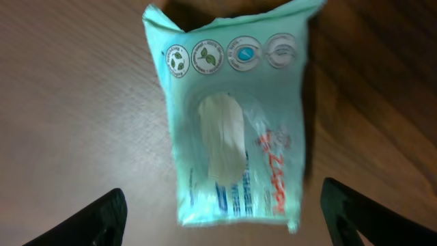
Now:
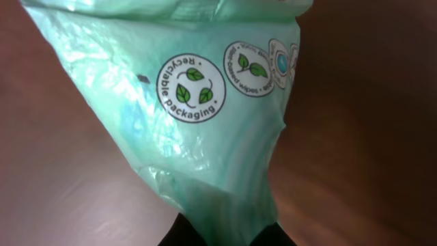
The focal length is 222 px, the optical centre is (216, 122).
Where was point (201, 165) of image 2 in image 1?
moved
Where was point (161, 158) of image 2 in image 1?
moved
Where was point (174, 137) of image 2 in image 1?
moved
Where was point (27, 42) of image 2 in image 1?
out of view
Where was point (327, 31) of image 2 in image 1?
out of view
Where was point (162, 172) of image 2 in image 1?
moved
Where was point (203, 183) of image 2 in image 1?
moved
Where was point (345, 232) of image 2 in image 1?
out of view
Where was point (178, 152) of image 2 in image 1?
moved
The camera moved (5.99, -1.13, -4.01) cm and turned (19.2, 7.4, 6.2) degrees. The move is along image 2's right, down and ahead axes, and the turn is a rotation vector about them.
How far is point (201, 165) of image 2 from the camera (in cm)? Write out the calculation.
Same point in image 1: it moved, so can't triangulate
Depth by eye ≈ 7.0 cm
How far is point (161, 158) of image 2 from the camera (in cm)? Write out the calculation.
Same point in image 1: it moved, so can't triangulate
Depth by eye ≈ 7.1 cm
